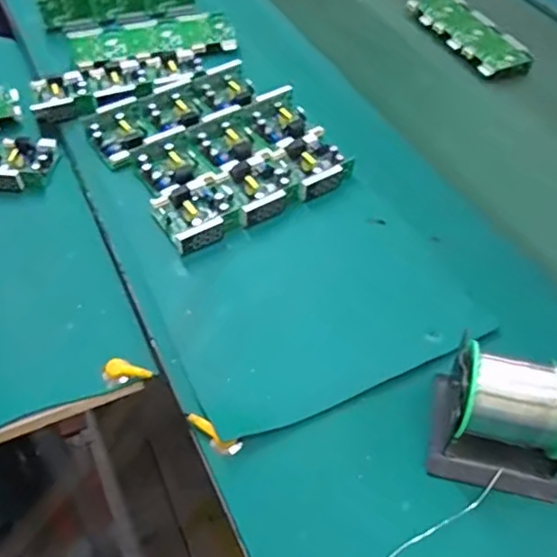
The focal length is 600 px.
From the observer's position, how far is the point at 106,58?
734 mm

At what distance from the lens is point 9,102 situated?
0.710 m

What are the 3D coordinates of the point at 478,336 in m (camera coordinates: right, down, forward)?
(0.170, 0.050, 0.511)

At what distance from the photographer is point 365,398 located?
47.2cm

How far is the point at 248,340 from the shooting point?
0.523m

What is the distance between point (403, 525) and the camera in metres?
0.410

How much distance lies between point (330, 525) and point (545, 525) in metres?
0.149

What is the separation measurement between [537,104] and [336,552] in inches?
23.63

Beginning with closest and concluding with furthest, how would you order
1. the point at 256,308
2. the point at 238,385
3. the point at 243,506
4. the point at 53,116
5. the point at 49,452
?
the point at 243,506
the point at 238,385
the point at 256,308
the point at 53,116
the point at 49,452

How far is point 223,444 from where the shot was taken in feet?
1.468

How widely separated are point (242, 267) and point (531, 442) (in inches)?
11.37

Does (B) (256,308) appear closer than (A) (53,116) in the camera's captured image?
Yes

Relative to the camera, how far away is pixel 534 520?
412 mm

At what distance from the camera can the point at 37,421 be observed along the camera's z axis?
1.570 feet

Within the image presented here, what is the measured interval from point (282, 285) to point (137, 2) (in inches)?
18.77

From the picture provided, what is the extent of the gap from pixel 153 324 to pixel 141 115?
0.273 metres

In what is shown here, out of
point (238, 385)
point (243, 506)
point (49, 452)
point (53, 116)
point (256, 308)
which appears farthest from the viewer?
point (49, 452)

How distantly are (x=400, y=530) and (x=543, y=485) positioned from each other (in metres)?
0.107

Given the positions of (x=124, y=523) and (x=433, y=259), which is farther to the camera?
(x=124, y=523)

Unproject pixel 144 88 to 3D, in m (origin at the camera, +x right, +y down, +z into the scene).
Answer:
(-0.153, -0.215, 0.699)

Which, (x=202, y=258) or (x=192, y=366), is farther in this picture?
(x=202, y=258)

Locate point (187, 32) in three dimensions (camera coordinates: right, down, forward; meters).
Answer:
(-0.114, -0.306, 0.771)

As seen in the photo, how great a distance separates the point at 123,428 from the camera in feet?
3.949
